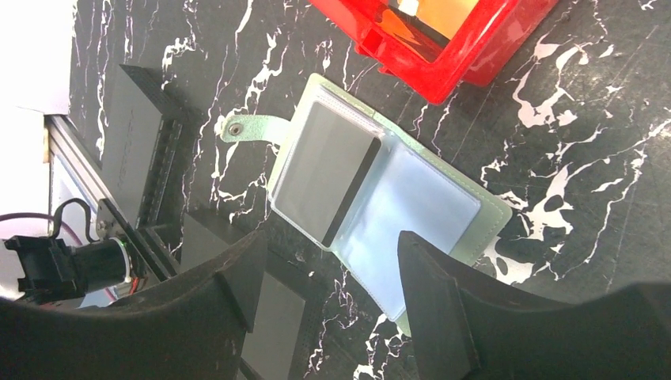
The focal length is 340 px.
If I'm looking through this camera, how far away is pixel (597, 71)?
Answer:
15.2 cm.
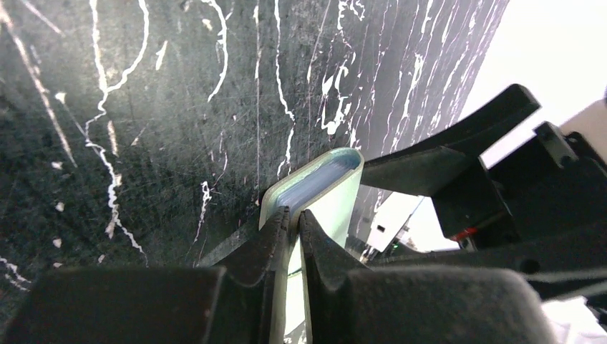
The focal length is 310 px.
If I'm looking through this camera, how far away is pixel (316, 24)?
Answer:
12.4 cm.
